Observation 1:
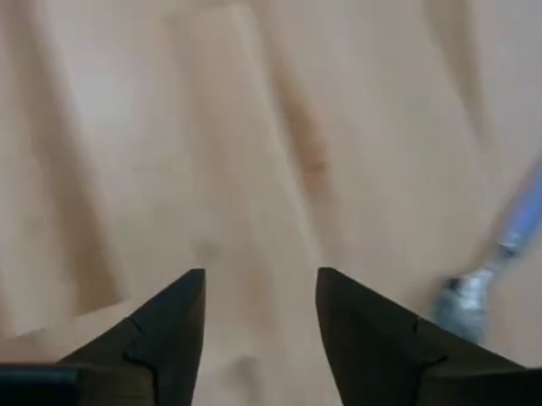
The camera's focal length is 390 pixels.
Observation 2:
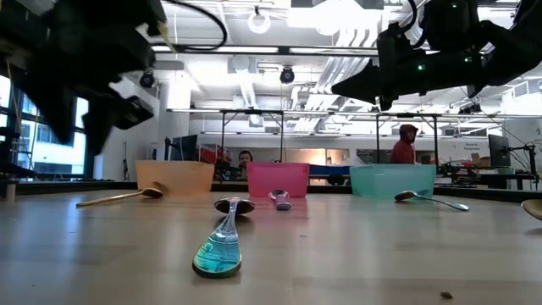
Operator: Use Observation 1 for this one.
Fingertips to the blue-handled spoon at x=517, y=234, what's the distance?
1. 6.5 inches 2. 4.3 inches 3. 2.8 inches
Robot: 1.
